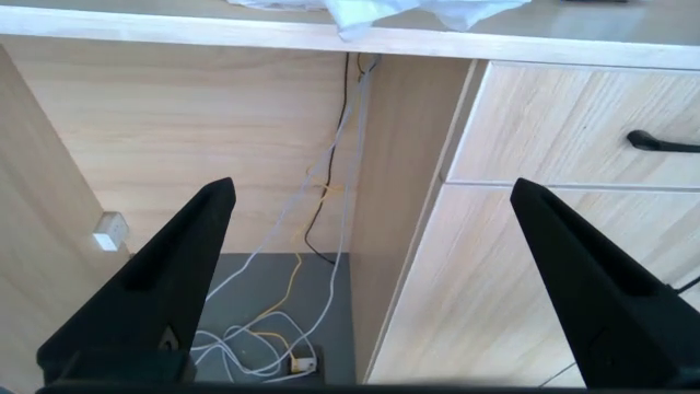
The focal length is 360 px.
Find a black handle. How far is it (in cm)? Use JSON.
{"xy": [640, 138], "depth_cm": 32.7}
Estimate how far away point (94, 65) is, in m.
0.684
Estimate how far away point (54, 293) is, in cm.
80.1
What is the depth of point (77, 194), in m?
0.849
